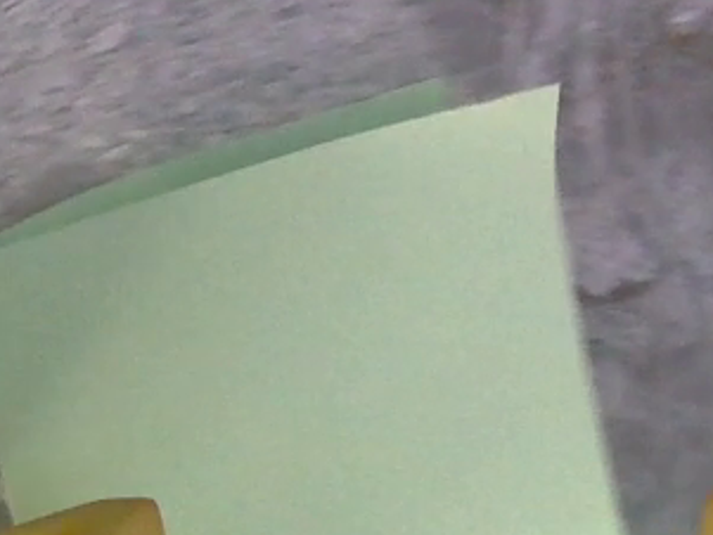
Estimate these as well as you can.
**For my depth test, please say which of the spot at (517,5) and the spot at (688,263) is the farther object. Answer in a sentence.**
When the spot at (517,5) and the spot at (688,263) are compared by camera distance, the farther is the spot at (688,263).

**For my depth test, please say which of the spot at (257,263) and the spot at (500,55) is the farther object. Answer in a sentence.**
When the spot at (257,263) and the spot at (500,55) are compared by camera distance, the farther is the spot at (500,55).

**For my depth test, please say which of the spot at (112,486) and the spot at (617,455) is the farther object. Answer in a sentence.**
When the spot at (112,486) and the spot at (617,455) are compared by camera distance, the farther is the spot at (617,455).

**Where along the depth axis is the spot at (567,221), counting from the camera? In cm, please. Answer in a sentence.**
The spot at (567,221) sits 19.0 cm from the camera.

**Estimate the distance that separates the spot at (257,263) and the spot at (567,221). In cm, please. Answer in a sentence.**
Going straight from the spot at (257,263) to the spot at (567,221) covers 7.9 cm.

